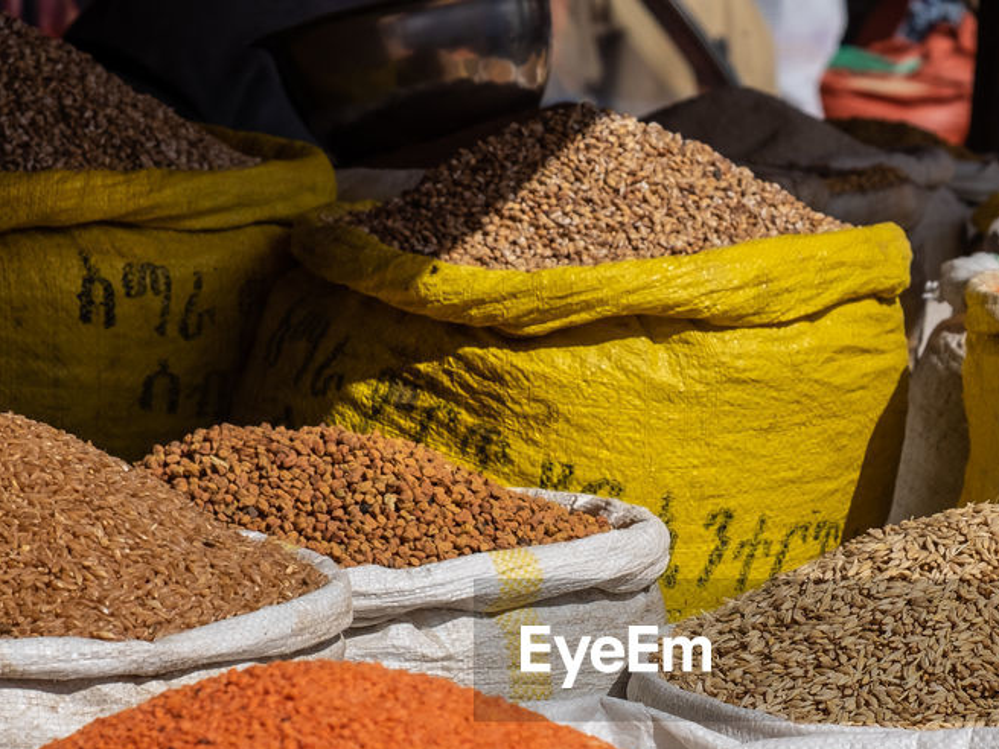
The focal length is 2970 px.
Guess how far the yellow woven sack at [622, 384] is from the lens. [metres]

2.1 meters

